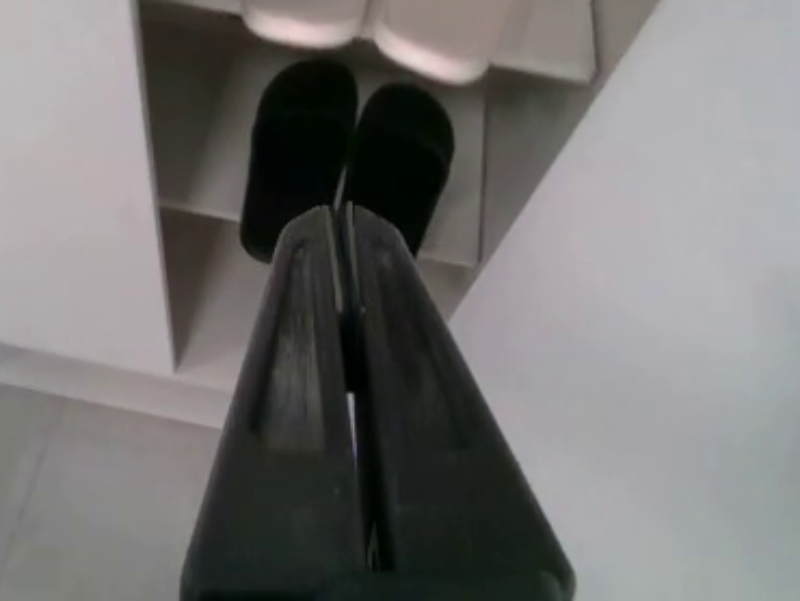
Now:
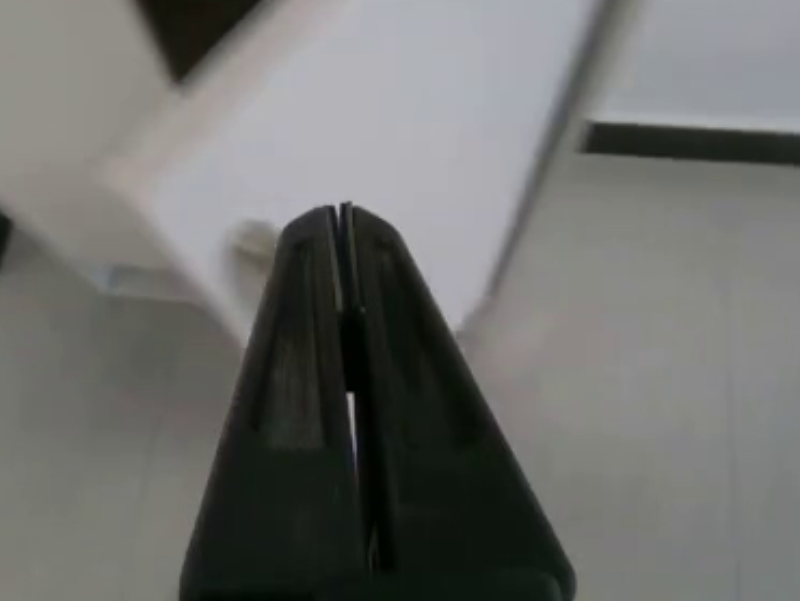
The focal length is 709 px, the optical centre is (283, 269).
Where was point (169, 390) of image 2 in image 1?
[38, 491]
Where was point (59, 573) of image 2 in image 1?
out of view
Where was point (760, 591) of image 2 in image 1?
out of view
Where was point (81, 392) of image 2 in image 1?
out of view
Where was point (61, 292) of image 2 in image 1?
out of view
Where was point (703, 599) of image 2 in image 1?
out of view
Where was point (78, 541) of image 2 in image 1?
out of view
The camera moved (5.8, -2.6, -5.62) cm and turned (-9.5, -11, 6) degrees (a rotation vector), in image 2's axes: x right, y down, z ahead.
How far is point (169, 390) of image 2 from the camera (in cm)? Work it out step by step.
In image 1: (38, 491)
Lens distortion: small
Corrected for the turn = (38, 491) rotated by (9.5, 11, -6) degrees = (205, 376)
Disparity in x = 205 - 169 = 36 px
Pixels from centre = 205 - 283 = -78 px
Depth = (focal length * move right - pixels from centre * move ahead) / disparity = (709 * 5.8 - (-78) * (-5.62)) / 36 = (4112.2 - 438.36) / 36 = 3673.84 / 36 = 102.1 cm
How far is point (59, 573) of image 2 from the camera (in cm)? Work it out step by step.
In image 1: out of view, so can't triangulate
Depth ~ 96.4 cm
